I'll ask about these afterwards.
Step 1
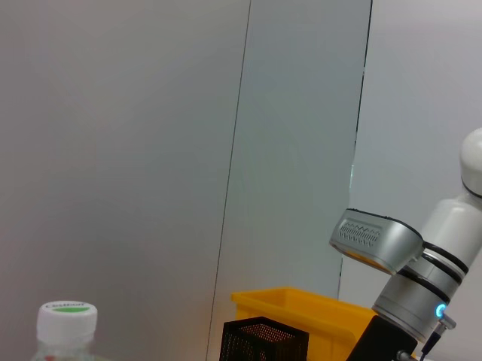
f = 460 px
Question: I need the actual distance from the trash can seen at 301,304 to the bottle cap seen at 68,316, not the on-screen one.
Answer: ~50.9 cm

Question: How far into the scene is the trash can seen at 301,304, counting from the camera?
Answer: ~71.0 cm

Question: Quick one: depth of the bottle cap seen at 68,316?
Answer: ~25.3 cm

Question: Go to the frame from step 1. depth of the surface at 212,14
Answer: ~65.1 cm

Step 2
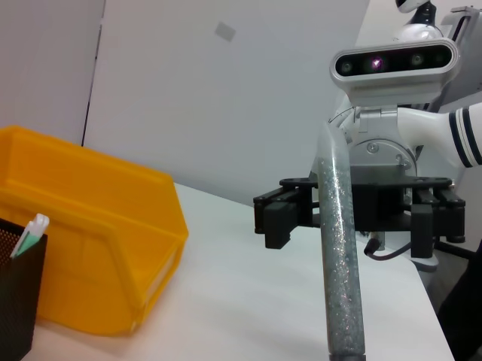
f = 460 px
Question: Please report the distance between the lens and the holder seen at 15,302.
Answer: ~32.3 cm

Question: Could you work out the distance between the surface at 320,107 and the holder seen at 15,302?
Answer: ~56.5 cm

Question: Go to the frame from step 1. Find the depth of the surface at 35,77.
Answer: ~46.2 cm

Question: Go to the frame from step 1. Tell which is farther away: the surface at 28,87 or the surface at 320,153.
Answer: The surface at 320,153

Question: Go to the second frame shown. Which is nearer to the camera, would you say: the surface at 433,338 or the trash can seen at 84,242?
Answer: The trash can seen at 84,242

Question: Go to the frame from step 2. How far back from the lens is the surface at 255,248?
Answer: ~64.5 cm

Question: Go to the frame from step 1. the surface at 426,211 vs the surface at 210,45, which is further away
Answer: The surface at 426,211

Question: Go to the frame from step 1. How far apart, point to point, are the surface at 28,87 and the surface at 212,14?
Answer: ~29.6 cm

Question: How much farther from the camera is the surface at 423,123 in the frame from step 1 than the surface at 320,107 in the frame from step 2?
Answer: 18.3 cm

